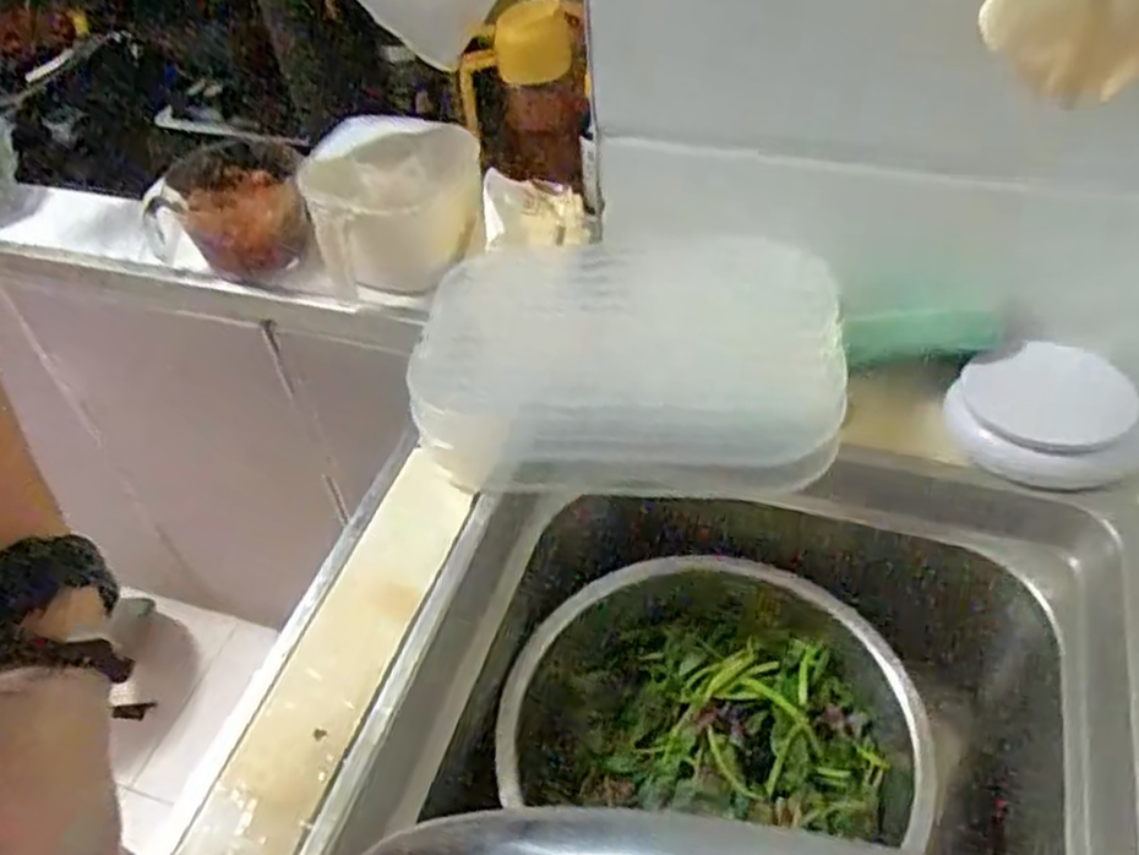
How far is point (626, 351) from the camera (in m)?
0.644
